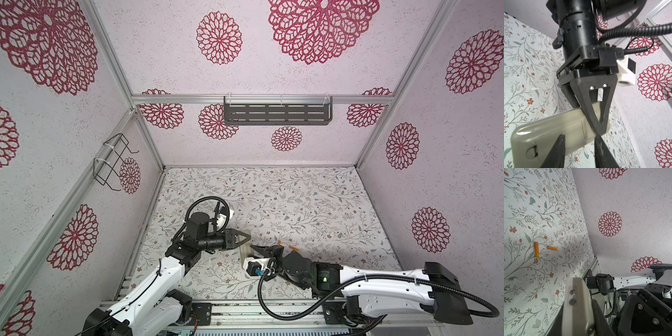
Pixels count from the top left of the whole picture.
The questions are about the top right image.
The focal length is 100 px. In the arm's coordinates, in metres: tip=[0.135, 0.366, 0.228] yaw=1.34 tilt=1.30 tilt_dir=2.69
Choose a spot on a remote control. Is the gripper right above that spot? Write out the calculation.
Remote control: pixel (547, 129)
Where the gripper would land: (518, 163)
Error right in the image: about -0.022 m, after correcting for the viewing angle (in raw pixels, the point is right of the landing spot)
Error up in the image: about 0.012 m
Image right, in the arm's axes = (cos(yaw), sin(yaw)) = (cos(1.34), sin(1.34)) = (0.229, 0.973)
Image up, in the arm's axes = (-sin(yaw), cos(yaw)) = (-0.973, 0.229)
Move = error right * image right + error up * image up = -0.022 * (0.229, 0.973) + 0.012 * (-0.973, 0.229) = (-0.017, -0.019) m
Goal = tip + move = (0.135, 0.366) + (-0.017, -0.019) = (0.118, 0.347) m
Distance to move = sqrt((-0.017)^2 + (-0.019)^2) = 0.025 m
Lined up (within 0.02 m)? 0.025 >= 0.02, so no
